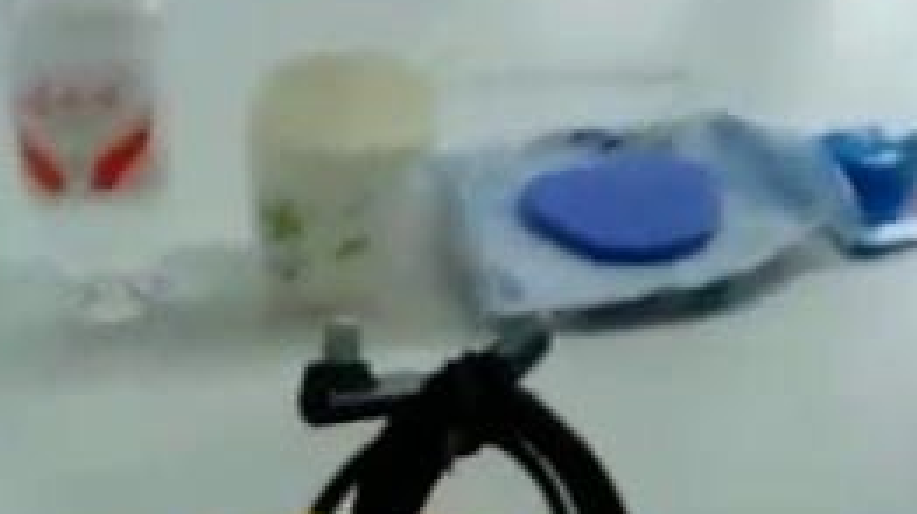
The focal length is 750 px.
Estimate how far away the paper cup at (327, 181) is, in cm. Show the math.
Physical size ~ 5.6 cm
Endpoints: (253, 181), (414, 181)
Size in the image = 414 - 253 = 161 px
Distance = focal length * physical size / size in the image = 750 * 5.6 / 161 = 26.1 cm
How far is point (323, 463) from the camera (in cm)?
23.3
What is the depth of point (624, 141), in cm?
39.4
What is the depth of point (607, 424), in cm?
25.5
